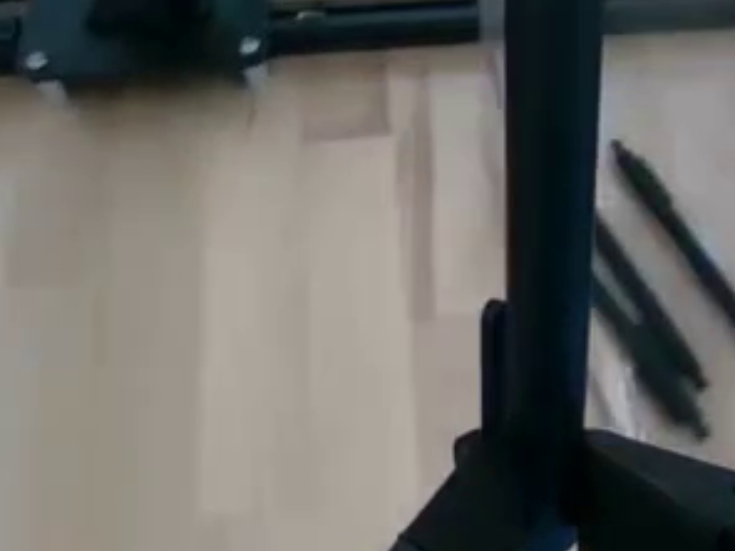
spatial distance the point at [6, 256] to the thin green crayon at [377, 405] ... no thin green crayon visible
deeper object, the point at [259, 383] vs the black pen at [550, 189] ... the point at [259, 383]
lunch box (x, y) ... no lunch box in view
